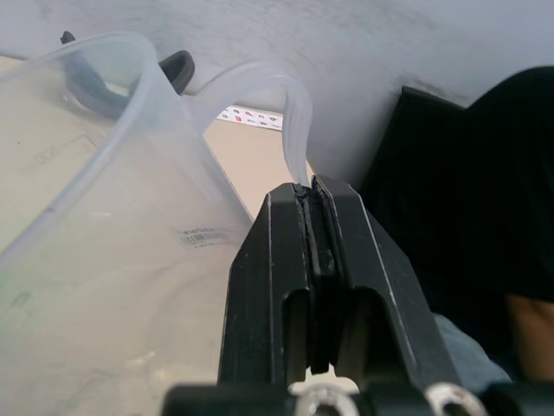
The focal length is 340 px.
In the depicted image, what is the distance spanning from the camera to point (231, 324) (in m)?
0.060

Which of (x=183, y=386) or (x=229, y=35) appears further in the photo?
(x=229, y=35)

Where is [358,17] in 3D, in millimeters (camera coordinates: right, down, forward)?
(152, -350, 622)

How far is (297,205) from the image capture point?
0.072 m

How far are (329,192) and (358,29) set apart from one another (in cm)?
67.0

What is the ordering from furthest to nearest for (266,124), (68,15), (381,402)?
1. (266,124)
2. (68,15)
3. (381,402)

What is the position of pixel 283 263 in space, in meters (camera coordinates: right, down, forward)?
(0.001, 0.010, 0.060)

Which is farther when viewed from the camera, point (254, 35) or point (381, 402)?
point (254, 35)

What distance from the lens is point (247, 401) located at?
5.0 cm

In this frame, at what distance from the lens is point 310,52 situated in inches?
25.27

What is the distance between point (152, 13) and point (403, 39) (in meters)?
0.474

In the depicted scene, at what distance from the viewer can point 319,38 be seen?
629 mm

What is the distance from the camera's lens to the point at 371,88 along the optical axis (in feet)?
2.449

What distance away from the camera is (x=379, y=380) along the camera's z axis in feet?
0.204

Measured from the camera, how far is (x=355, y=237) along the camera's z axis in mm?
64

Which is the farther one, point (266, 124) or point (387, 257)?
point (266, 124)

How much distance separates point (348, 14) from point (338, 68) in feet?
0.338

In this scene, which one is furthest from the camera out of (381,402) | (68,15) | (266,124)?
(266,124)

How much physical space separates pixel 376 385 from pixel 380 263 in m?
0.020

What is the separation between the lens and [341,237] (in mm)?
63

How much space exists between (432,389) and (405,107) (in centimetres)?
79.0

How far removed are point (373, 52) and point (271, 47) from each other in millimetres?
218

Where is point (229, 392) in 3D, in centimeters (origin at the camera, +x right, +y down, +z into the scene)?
(-0.7, 2.9, 5.2)
